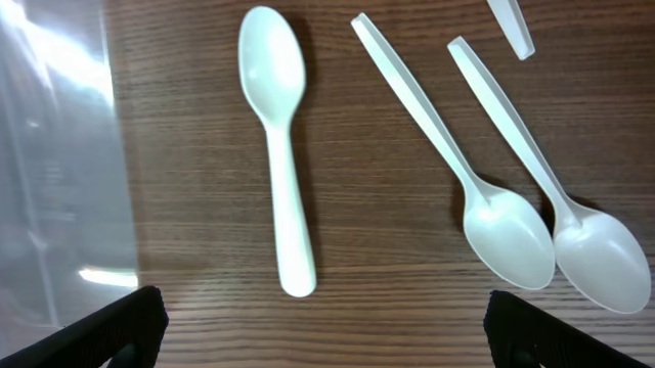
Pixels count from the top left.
Question: After rotating the image 180 degrees, does the single spoon at (281,153) appear to the left of the outer spoon at (600,260)? Format: JSON
Answer: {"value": "no"}

Question: With x counting up from the image's left edge, would assigning the outer spoon at (600,260)'s x to the single spoon at (281,153) by mistake give an x that is too large or too small? Format: JSON
Answer: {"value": "too large"}

